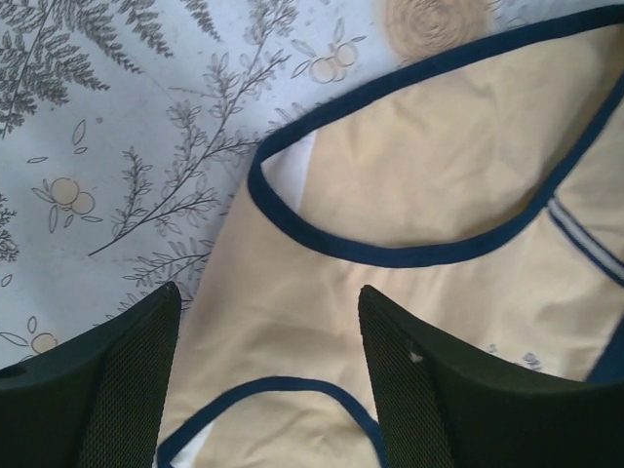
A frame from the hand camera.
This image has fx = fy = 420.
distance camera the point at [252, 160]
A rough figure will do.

approximately 16 centimetres

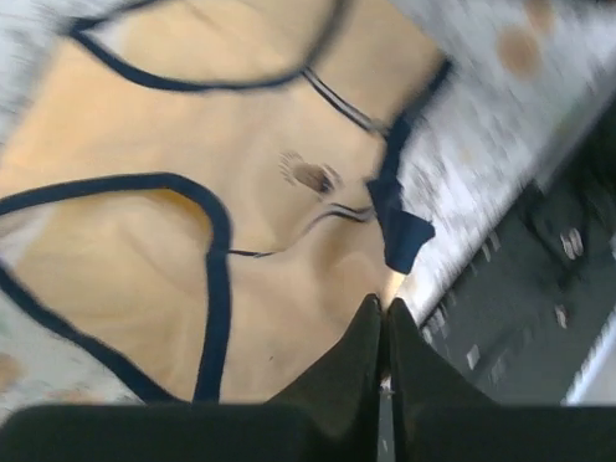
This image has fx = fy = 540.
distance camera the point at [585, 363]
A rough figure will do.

approximately 36 centimetres

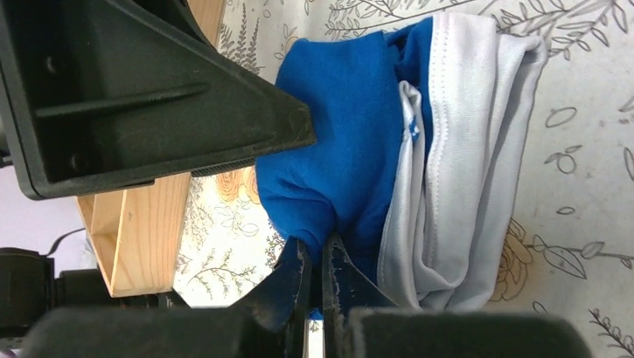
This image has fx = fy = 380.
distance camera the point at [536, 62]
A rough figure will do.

approximately 12 centimetres

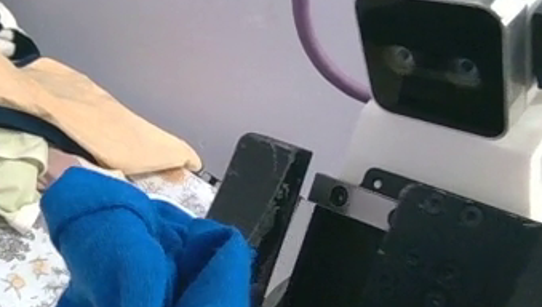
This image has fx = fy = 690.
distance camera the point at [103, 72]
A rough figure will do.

approximately 81 centimetres

